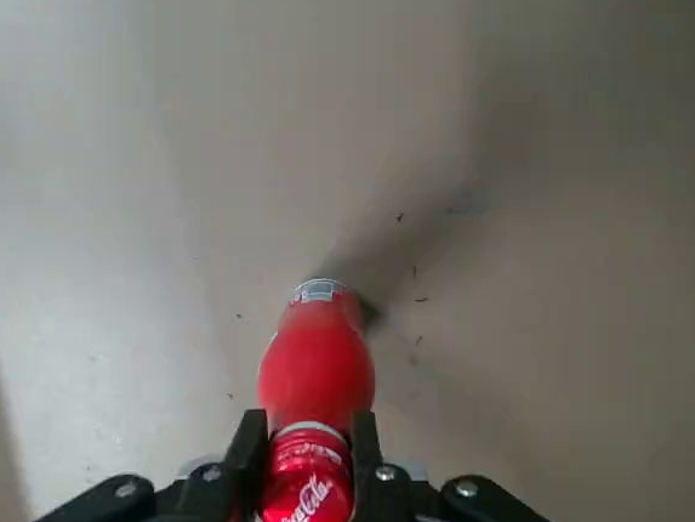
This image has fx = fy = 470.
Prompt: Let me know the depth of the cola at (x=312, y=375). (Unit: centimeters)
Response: 17.0 centimeters

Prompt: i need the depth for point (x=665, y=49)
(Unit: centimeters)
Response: 29.1 centimeters

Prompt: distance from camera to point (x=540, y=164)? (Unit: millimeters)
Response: 299 millimeters

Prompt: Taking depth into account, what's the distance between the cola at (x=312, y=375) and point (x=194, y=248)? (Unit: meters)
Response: 0.163 meters

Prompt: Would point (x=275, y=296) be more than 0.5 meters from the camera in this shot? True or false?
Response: false

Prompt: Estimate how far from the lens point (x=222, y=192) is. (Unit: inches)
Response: 11.6 inches

